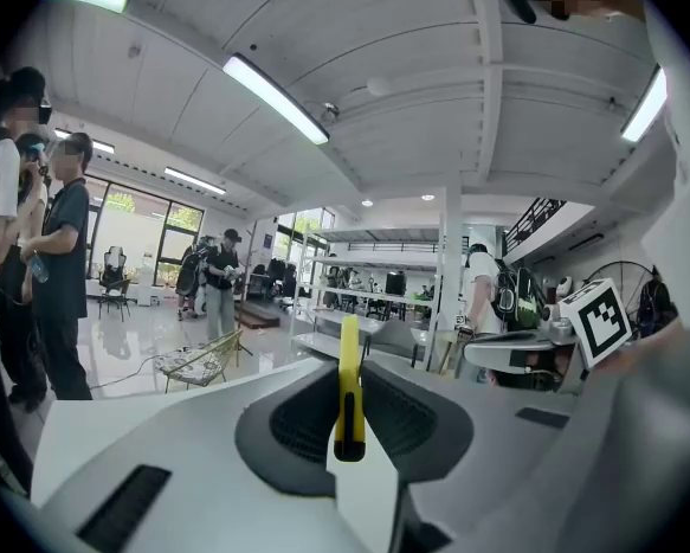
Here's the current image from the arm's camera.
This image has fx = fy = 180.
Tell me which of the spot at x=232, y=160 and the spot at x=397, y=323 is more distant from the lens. spot at x=232, y=160
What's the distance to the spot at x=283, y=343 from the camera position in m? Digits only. 2.82
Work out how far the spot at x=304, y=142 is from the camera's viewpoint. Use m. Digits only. 2.08
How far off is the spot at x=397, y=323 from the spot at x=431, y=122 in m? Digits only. 2.26
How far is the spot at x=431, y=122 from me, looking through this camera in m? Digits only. 1.45
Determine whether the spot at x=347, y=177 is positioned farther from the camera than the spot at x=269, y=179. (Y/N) N
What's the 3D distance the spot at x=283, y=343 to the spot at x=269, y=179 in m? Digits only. 3.09
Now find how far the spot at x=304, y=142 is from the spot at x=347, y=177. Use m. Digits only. 0.80
